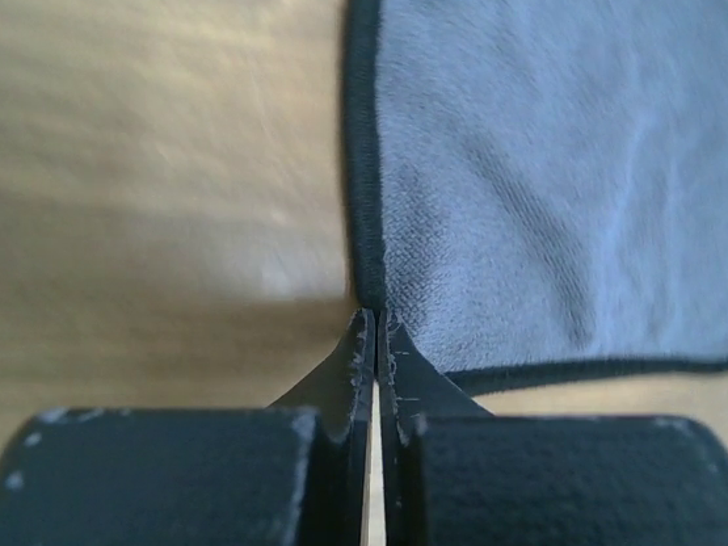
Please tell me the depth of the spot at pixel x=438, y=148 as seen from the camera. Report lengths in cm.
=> about 16.3 centimeters
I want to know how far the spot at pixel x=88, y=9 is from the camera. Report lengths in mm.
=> about 111 millimeters
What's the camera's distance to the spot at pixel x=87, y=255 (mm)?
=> about 114 millimeters
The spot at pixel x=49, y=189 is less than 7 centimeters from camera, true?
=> no
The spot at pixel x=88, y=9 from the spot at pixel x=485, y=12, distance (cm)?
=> about 12.2 centimeters
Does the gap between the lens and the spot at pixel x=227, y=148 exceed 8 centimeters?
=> yes
